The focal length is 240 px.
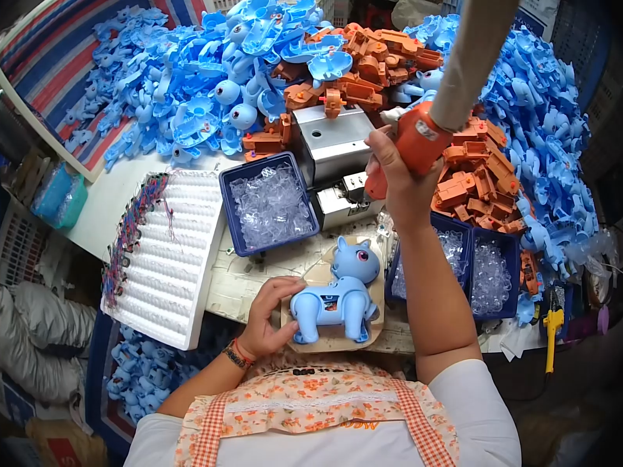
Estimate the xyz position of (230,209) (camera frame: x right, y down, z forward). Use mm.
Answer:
(-140, -41, 395)

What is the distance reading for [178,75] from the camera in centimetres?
45.1

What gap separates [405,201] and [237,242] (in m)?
0.273

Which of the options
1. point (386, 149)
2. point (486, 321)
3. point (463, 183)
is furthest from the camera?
point (463, 183)

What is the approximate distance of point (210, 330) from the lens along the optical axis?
0.768 m

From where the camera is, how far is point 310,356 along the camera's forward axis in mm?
374

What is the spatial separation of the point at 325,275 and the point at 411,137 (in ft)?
0.816

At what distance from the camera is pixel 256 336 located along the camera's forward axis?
31.7 centimetres

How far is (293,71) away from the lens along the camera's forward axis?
38.3 cm

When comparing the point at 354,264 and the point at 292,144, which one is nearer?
the point at 354,264

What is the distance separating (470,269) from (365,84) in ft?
1.245

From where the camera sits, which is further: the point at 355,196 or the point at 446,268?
the point at 355,196

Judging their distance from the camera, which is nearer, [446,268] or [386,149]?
[386,149]

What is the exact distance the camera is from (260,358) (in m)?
0.372

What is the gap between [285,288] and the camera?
0.329 metres

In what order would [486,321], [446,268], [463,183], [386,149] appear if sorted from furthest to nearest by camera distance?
[463,183] → [486,321] → [446,268] → [386,149]

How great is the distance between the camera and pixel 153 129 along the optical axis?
21.13 inches

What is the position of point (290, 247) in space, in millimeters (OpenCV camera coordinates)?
(-38, 25, 442)

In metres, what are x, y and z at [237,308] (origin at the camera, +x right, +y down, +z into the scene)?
(-0.129, 0.134, 0.393)

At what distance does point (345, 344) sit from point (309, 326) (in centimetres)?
8.3

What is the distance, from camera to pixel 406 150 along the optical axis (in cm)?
19.1

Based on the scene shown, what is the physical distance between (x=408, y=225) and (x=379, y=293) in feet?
0.526

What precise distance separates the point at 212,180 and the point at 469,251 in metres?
0.521
